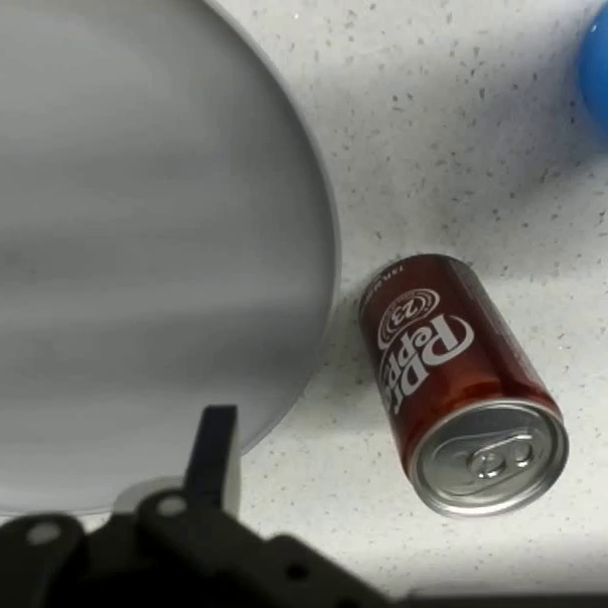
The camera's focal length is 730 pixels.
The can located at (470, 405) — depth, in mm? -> 234 millimetres
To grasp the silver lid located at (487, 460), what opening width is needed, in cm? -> 5.4 centimetres
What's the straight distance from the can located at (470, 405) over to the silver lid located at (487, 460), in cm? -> 2.4 centimetres
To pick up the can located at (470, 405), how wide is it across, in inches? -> 2.1 inches
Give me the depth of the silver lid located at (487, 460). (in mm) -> 245 millimetres
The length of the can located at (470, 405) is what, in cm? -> 11.0 centimetres
